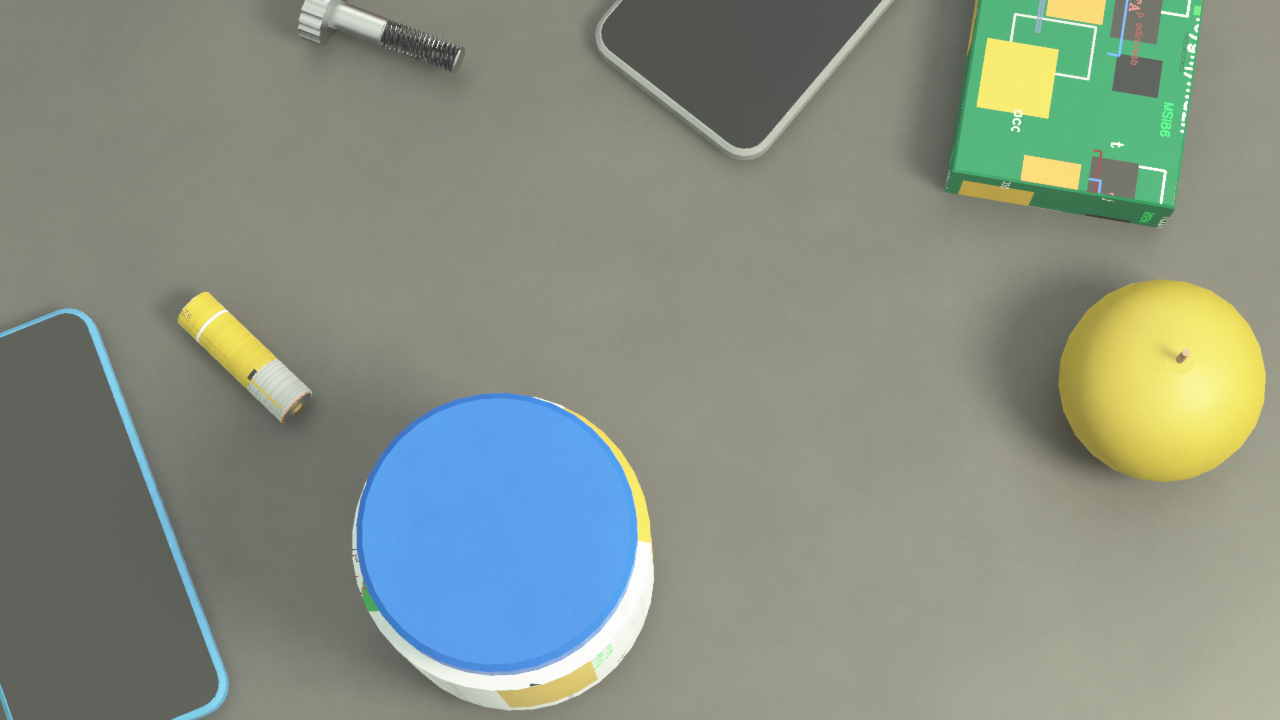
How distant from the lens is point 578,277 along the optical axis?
82.4 cm

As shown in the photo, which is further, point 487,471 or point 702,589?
point 702,589

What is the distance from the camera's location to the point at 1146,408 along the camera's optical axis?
754 mm

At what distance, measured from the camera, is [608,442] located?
2.402 ft

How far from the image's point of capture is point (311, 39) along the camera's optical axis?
831mm

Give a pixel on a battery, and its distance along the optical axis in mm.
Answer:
[244, 357], 806 mm

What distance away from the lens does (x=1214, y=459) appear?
0.77m

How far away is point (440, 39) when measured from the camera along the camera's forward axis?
2.718ft

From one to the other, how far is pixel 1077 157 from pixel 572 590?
0.23m

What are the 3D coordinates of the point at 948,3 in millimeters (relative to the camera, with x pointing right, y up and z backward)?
(106, 123, -843)

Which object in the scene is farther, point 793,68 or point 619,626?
point 793,68

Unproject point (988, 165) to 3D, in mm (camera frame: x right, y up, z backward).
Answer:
(115, 64, -805)

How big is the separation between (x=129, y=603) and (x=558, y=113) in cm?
21.8

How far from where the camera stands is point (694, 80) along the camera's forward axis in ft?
2.72

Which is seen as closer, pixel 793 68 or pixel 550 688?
pixel 550 688

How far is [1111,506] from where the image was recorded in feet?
2.64

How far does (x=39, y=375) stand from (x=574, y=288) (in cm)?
18.0

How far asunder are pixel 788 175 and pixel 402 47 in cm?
13.8
